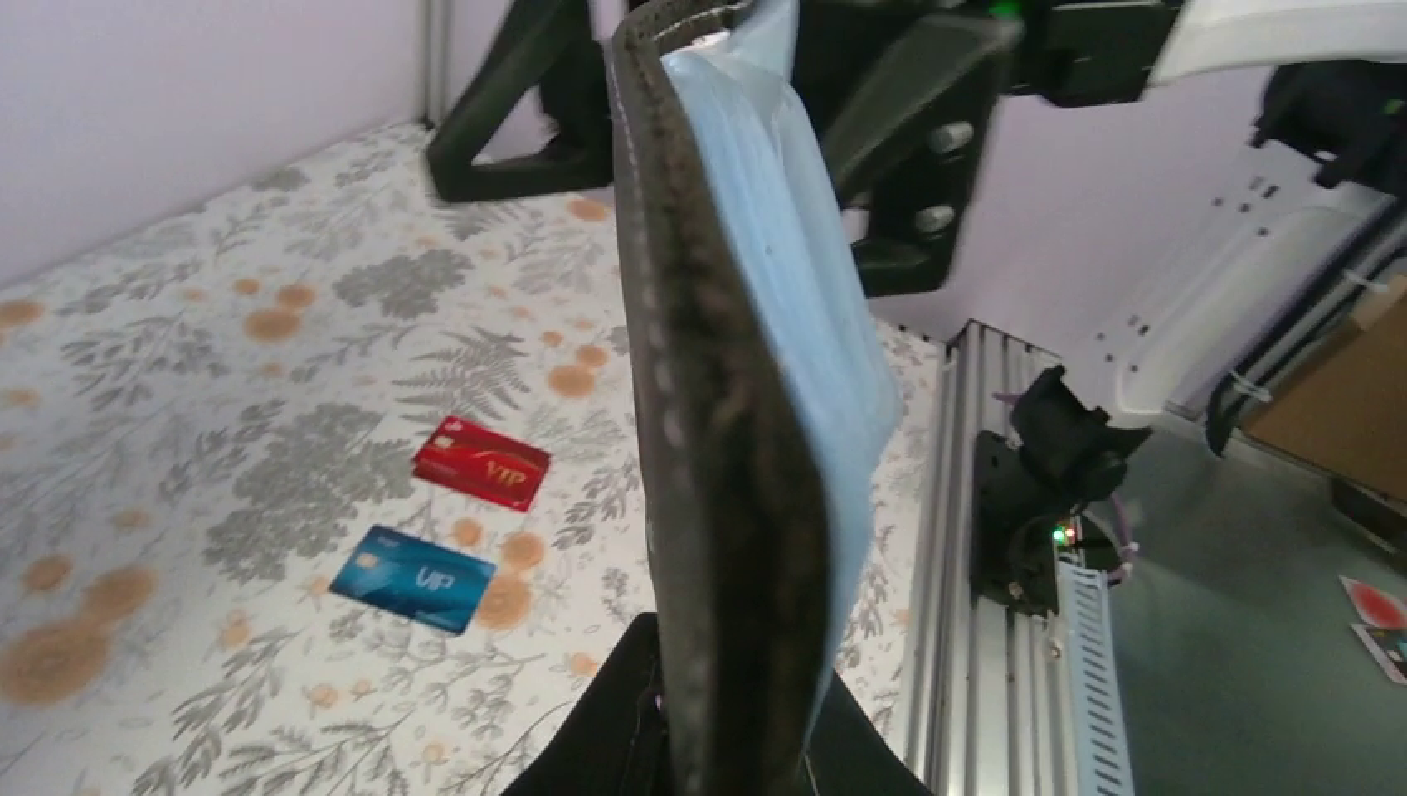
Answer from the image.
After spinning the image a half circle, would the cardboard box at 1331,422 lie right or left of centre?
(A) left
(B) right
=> A
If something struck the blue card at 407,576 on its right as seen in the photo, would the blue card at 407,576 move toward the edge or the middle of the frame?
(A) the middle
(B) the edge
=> B
